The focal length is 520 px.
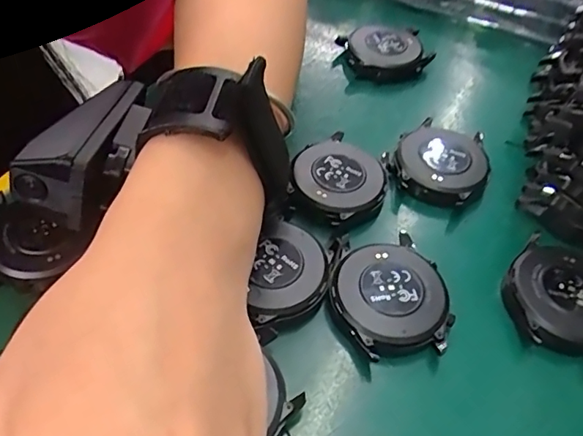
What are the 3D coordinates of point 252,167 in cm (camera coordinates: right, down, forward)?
(-1.4, -1.8, 18.9)

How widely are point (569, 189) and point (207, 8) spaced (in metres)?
0.17

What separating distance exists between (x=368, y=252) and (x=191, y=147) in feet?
0.27

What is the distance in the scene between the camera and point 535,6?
372 millimetres

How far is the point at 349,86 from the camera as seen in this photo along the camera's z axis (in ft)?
1.00

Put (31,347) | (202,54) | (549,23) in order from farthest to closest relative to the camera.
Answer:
1. (549,23)
2. (202,54)
3. (31,347)

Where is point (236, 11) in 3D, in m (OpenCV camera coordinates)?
(-0.024, -0.091, 0.230)

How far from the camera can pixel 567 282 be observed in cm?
20.3

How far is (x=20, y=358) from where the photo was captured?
5.23 inches

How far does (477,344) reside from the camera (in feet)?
0.69

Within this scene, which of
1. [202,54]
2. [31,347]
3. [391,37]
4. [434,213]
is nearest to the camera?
[31,347]

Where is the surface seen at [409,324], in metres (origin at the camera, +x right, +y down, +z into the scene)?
(0.042, 0.038, 0.187)

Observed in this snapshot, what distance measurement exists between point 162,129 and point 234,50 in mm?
62

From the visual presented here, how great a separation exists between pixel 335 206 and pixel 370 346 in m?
0.06

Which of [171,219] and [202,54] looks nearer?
[171,219]

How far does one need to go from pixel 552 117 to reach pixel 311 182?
102 millimetres

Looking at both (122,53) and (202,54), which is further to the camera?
(122,53)

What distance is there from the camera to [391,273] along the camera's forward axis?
0.20 metres

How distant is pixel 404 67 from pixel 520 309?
0.516 feet

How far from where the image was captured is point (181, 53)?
247 millimetres

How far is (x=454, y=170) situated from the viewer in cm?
24.1

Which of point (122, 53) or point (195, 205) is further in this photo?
point (122, 53)

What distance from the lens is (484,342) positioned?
0.21 meters
